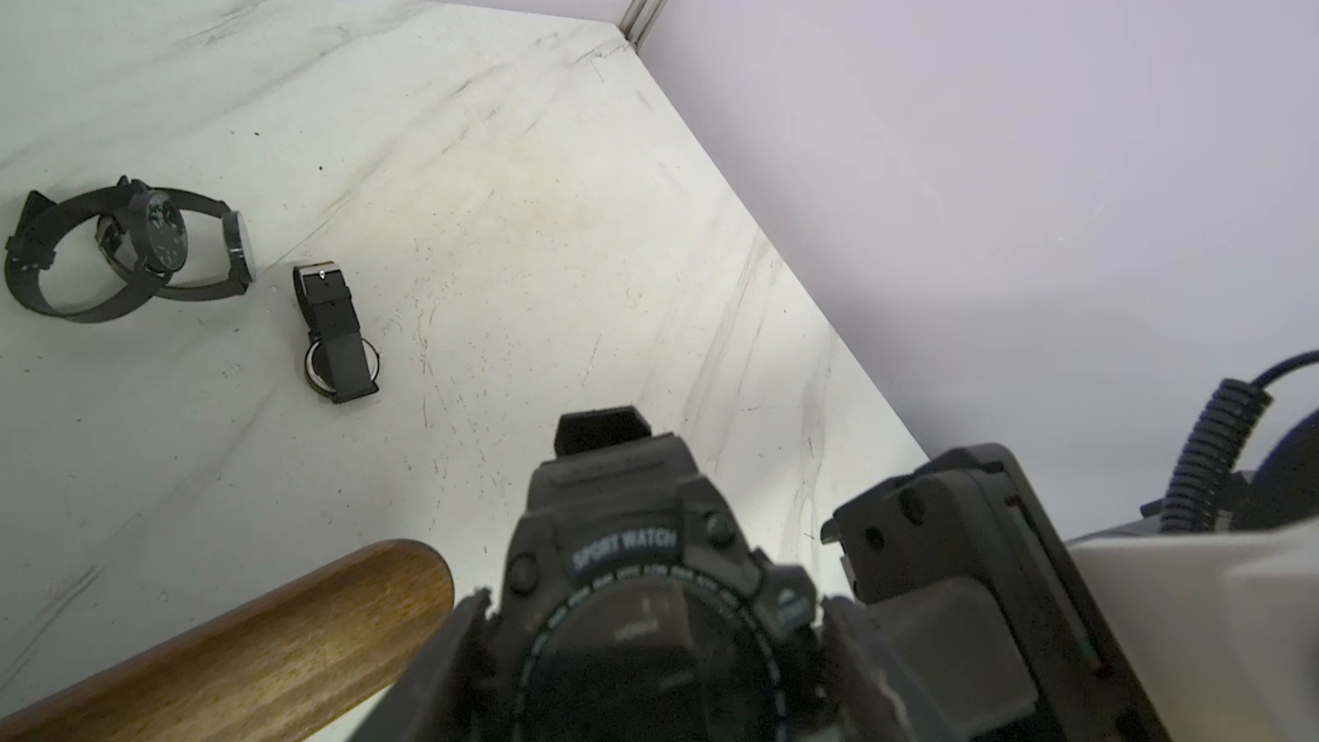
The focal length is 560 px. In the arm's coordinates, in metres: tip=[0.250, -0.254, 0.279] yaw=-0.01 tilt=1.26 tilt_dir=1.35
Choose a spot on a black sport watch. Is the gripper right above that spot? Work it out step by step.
Black sport watch: pixel (635, 649)
Where the gripper would land: (661, 628)
Error right in the picture: about -0.011 m
Error up in the picture: about -0.006 m
Picture right, in the arm's axes = (cos(yaw), sin(yaw)) = (cos(-0.01), sin(-0.01)) = (1.000, -0.010)
Picture up, in the arm's axes = (-sin(yaw), cos(yaw)) = (0.010, 1.000)
Move = error right * picture right + error up * picture up = -0.011 * (1.000, -0.010) + (-0.006) * (0.010, 1.000) = (-0.011, -0.006) m
Goal = tip + move = (0.250, -0.254) + (-0.011, -0.006) = (0.239, -0.260) m
Distance to move = sqrt((-0.011)^2 + (-0.006)^2) = 0.013 m
Lined up (within 0.02 m)? 0.013 < 0.02, so yes
